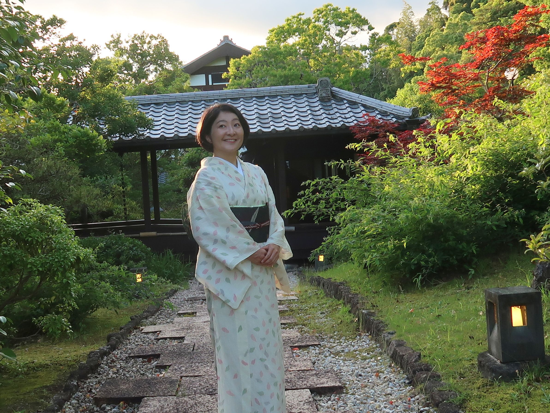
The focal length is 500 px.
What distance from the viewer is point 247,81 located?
21328mm

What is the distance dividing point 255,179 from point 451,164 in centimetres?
364

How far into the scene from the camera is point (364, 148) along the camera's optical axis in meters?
8.12

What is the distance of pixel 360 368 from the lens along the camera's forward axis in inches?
160

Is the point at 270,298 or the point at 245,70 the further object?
the point at 245,70

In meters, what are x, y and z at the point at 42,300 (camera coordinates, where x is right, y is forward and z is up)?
(-1.84, 3.94, -0.74)

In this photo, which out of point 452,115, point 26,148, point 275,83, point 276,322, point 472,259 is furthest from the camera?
point 275,83

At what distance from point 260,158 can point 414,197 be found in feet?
23.2

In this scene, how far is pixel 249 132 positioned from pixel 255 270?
2.93 feet

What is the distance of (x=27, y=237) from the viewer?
3.48 m

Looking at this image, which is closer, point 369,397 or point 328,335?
point 369,397

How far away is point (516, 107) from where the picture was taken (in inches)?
272

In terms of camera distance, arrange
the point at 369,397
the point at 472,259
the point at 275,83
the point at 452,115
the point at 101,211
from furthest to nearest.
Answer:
the point at 275,83 → the point at 101,211 → the point at 452,115 → the point at 472,259 → the point at 369,397

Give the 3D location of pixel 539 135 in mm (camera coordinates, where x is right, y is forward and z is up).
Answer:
(2661, 5004, 717)

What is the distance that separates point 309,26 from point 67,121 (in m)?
17.2

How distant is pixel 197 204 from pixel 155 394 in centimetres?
167

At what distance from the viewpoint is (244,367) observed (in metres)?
2.62

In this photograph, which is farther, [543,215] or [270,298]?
[543,215]

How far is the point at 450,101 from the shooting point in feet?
30.1

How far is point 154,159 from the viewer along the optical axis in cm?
1068

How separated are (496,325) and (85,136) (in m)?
4.95

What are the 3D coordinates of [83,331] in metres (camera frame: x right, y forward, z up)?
(-2.11, 5.48, -1.37)

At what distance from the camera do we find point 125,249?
8820 mm
